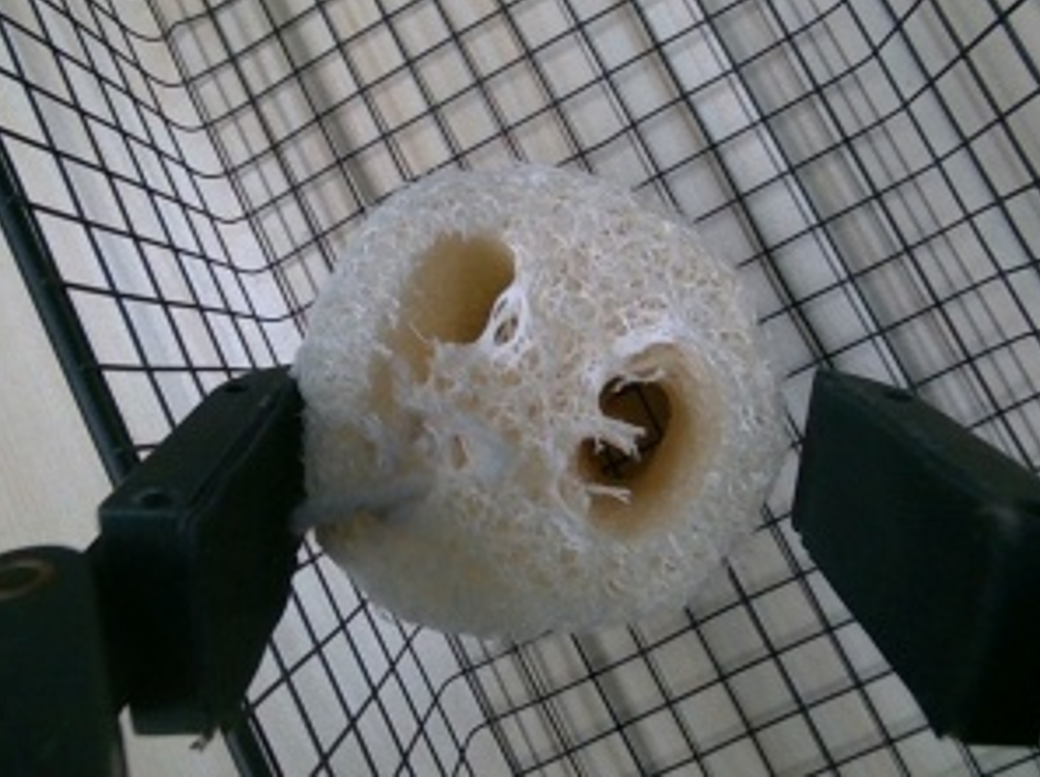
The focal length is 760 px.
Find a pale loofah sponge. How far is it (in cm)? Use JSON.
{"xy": [544, 435], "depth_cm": 8.5}
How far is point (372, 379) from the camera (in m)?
0.09
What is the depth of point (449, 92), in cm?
17.9
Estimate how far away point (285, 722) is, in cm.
18.1
